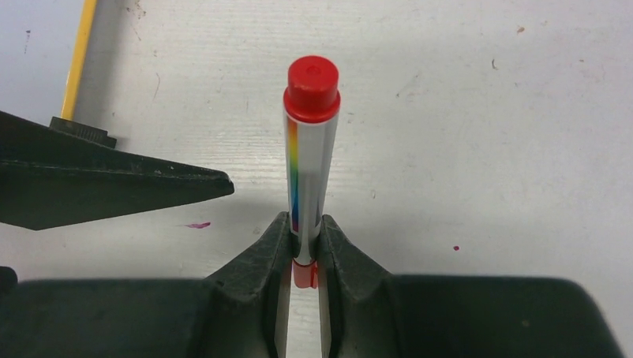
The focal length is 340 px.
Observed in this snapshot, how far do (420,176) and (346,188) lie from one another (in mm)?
49

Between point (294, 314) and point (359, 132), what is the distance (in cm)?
12.7

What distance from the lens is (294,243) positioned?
123mm

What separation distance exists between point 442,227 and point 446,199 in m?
0.018

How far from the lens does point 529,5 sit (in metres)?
0.226

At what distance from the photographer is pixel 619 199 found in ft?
0.701

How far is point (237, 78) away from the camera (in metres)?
0.238

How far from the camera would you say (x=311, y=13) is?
0.238 meters

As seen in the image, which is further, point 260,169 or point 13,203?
point 260,169

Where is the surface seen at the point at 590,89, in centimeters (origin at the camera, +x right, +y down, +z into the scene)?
(17.6, -5.7, 22.0)

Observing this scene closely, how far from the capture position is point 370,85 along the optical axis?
0.231 meters

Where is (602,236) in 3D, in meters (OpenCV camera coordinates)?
(0.178, 0.036, 0.213)

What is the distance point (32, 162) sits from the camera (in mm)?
84

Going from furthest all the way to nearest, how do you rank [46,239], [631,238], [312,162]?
[46,239] > [631,238] > [312,162]

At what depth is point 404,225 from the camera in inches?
8.77

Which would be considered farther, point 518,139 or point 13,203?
point 518,139

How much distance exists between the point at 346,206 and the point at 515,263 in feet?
0.365
